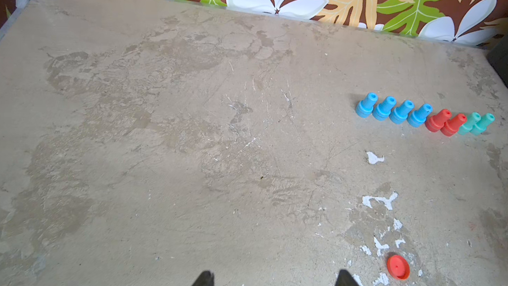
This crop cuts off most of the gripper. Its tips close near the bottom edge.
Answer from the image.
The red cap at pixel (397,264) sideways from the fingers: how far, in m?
right by 0.15 meters
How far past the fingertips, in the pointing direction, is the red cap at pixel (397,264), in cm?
14 centimeters
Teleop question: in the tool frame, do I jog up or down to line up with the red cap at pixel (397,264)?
down
